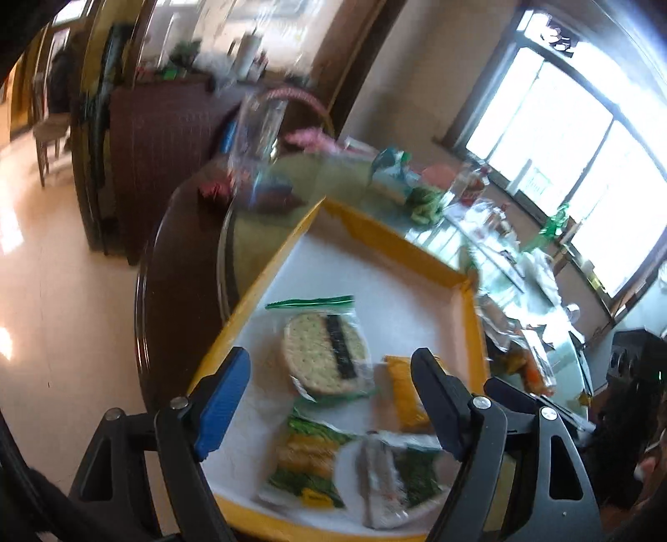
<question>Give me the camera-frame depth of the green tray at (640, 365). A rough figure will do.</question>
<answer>not in view</answer>
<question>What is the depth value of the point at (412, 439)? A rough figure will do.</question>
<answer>16 centimetres</answer>
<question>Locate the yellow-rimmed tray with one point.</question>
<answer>(400, 242)</answer>
